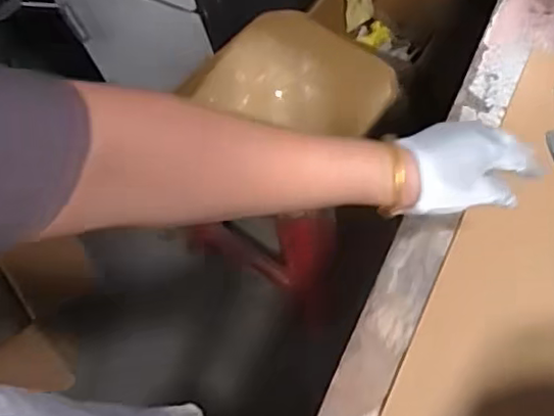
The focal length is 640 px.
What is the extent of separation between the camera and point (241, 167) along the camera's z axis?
411mm

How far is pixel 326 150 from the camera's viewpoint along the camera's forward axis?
0.431 metres

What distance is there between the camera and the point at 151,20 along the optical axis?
1069 mm

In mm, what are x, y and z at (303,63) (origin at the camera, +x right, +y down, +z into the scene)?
(41, -207, 913)

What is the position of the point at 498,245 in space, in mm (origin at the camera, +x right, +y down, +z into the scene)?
(201, 35, 555)

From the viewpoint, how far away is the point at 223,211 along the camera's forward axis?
422 millimetres

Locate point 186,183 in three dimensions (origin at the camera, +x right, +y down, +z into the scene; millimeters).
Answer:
(-51, -16, 401)

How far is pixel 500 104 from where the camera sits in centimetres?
62.5

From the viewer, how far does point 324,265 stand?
1059 millimetres

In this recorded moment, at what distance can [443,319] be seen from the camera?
0.538 meters

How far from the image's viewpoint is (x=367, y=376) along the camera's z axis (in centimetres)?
53.8

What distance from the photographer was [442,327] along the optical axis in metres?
0.535
